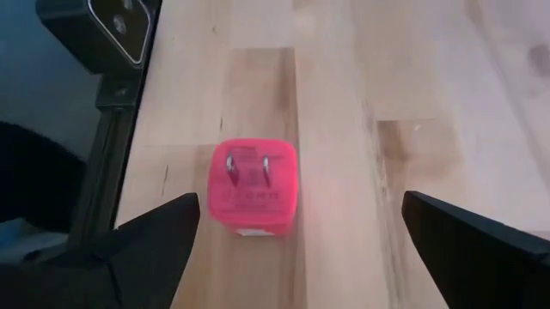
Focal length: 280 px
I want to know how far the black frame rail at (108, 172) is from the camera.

15.0 cm

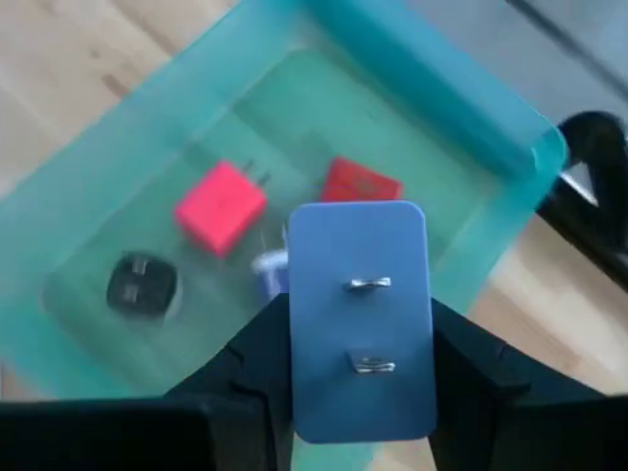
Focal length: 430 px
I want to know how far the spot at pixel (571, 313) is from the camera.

27.3 cm

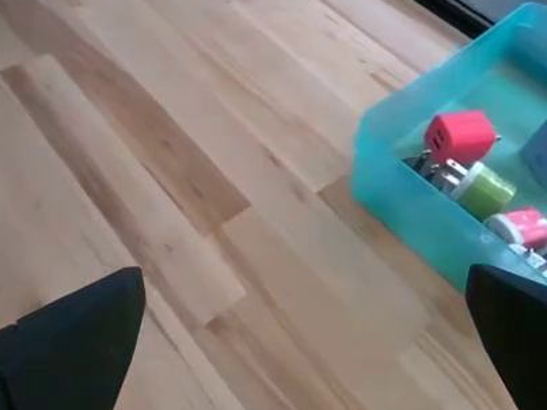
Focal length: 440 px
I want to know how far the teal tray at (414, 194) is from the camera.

27.3 cm

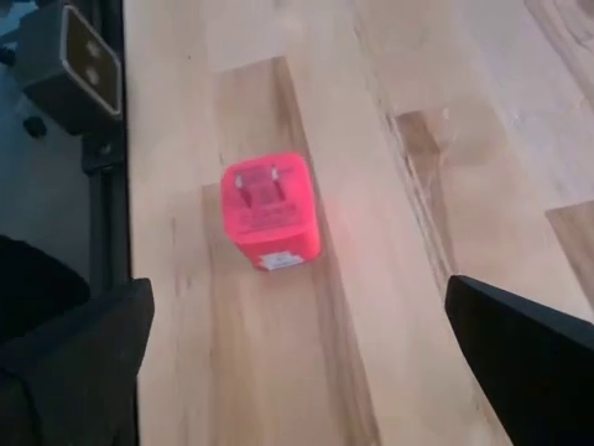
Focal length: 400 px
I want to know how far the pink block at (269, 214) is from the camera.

14.5 cm

